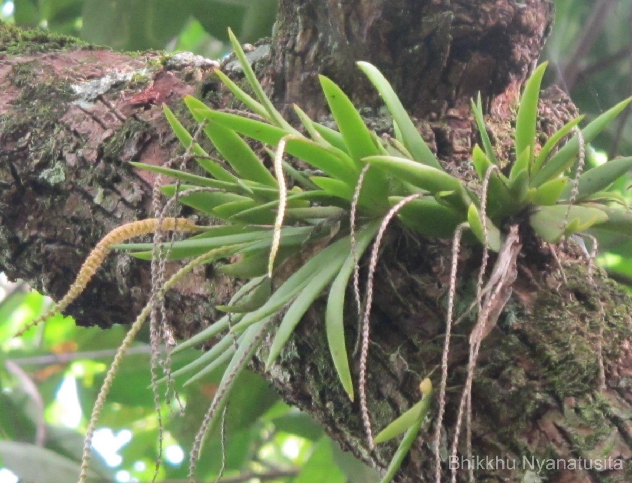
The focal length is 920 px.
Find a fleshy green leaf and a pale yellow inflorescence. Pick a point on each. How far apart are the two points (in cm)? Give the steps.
Fleshy green leaf: at (293, 145), depth ≈ 35.7 cm
Pale yellow inflorescence: at (103, 253), depth ≈ 38.0 cm
Gap in the image plane ≈ 8.9 cm
Depth gap = 38.0 − 35.7 = 2.3 cm
Distance = √(gap in the image plane² + depth gap²) = √(8.9² + 2.3²) = 9.2 cm
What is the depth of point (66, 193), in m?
0.501
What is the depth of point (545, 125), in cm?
46.8
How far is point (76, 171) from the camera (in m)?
0.497
